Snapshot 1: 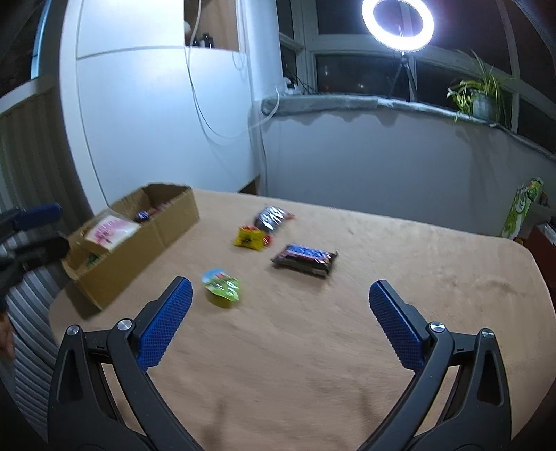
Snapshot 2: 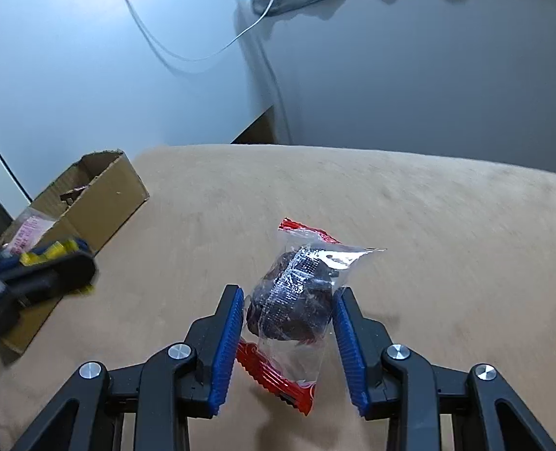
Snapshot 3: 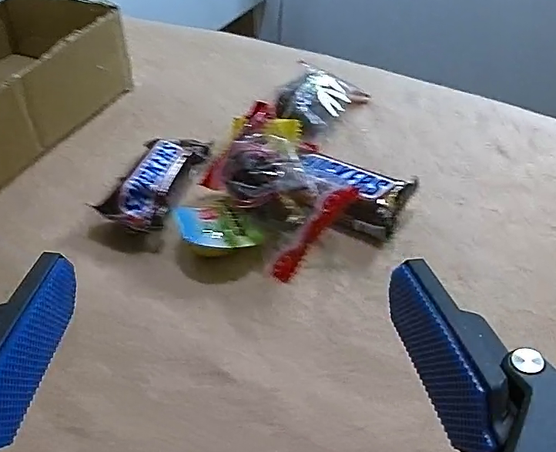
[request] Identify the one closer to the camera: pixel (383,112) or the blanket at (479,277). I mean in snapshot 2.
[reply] The blanket at (479,277)
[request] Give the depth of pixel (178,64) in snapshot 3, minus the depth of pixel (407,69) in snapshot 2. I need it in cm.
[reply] -17.8 cm
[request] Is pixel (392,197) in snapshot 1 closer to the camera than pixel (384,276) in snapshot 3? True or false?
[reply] False
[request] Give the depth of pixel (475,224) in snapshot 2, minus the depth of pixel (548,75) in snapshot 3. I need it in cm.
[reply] -45.8 cm
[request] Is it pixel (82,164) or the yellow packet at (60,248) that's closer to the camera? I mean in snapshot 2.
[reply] The yellow packet at (60,248)
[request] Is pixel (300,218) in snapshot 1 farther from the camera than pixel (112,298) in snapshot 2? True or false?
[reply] True
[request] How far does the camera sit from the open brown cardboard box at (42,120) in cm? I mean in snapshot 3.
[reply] 26.2 cm
